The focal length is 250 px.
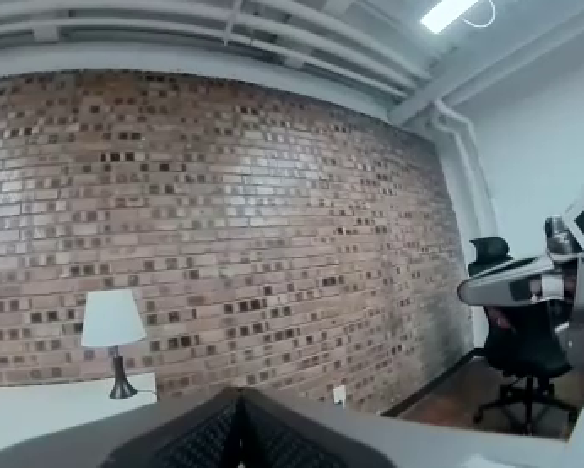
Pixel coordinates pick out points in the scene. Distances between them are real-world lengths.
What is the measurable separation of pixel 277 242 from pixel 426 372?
168.6 cm

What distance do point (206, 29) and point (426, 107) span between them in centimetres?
196.3

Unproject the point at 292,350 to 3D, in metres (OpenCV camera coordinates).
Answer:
(0.020, 0.614, 1.276)

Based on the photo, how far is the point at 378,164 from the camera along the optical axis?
2096 millimetres

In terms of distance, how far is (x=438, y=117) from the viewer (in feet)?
7.556

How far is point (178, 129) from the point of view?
4.057ft

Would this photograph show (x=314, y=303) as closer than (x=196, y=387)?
No

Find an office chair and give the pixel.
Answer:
(527, 355)

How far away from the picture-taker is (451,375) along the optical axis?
2.070m

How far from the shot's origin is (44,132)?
2.787ft

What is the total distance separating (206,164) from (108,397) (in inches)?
45.15

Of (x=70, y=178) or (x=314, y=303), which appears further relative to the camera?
(x=314, y=303)

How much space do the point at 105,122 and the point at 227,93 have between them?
75.0 cm

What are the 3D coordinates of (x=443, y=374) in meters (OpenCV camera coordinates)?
(1.414, 1.205, 2.017)

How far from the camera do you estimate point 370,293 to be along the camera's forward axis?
1682 millimetres

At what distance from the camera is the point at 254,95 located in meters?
1.583

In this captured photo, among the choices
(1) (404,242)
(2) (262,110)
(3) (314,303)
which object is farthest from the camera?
(1) (404,242)

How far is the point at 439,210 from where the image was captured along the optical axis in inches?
99.19
